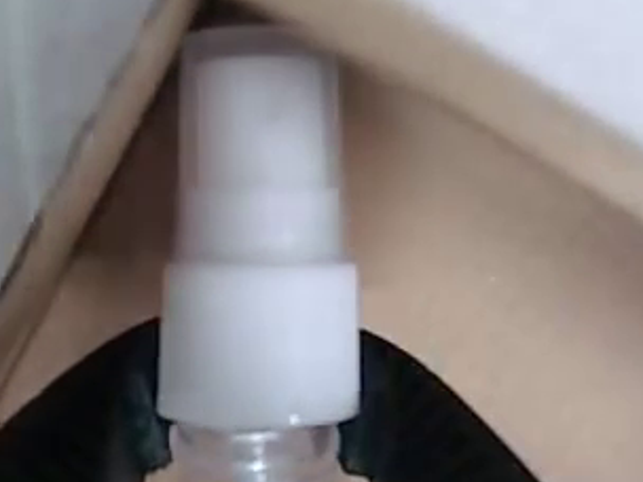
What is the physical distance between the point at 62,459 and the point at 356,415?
0.037m

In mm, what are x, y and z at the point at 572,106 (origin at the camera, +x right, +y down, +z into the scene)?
(37, -20, 141)

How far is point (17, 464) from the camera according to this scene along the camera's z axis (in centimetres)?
10.5

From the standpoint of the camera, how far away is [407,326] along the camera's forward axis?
5.83 inches

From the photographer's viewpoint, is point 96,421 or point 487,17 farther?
point 487,17

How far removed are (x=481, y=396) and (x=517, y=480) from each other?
4.6 cm

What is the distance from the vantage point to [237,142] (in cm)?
11.8

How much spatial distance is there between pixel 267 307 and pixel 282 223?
1.1cm

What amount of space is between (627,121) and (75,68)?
84mm

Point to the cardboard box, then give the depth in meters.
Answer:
(608, 299), 0.146 meters

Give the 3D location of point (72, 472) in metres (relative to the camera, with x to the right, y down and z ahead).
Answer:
(-0.028, 0.026, 0.105)

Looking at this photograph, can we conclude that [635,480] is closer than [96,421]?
No

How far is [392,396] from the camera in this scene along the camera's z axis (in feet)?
0.398

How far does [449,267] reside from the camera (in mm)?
146

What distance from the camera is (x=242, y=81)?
119 millimetres

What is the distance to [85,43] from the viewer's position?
0.144m

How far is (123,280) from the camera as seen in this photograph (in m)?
0.155
